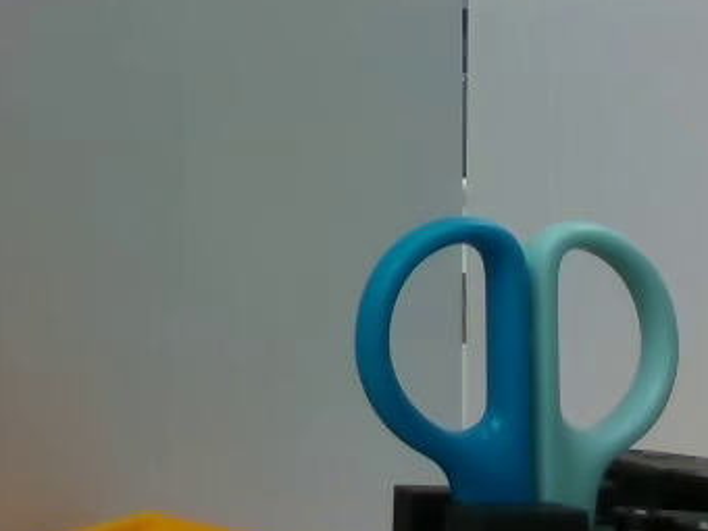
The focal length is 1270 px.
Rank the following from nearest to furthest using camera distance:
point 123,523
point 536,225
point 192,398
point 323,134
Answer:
point 123,523, point 192,398, point 323,134, point 536,225

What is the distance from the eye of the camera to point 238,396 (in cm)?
60.8

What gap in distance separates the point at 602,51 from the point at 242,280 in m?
0.28

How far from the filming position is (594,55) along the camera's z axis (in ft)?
2.49

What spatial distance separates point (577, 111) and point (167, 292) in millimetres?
315

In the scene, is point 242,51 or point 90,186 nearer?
point 90,186

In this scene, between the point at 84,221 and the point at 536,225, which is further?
the point at 536,225

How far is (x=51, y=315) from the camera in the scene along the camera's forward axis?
50.0cm

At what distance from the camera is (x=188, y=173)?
57.1cm

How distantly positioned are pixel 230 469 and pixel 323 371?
8.9 cm

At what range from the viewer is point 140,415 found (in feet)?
1.79

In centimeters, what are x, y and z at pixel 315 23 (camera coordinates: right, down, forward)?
(-2.0, -12.6, 65.6)

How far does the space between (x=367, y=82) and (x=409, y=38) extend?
0.05m

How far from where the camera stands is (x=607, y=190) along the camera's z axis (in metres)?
0.76

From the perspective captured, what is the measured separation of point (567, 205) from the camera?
2.530 ft

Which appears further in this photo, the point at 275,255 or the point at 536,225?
the point at 536,225

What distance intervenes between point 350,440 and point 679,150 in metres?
0.25

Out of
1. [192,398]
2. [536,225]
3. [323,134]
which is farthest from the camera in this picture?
[536,225]

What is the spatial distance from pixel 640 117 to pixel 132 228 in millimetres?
340

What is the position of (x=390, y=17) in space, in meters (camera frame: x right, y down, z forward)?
(0.021, -0.141, 0.720)

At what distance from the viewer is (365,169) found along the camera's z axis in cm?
70.2

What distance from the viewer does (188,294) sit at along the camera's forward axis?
1.880 ft

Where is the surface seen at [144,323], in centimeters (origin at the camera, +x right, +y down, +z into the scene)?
(-9.1, 2.6, 54.8)
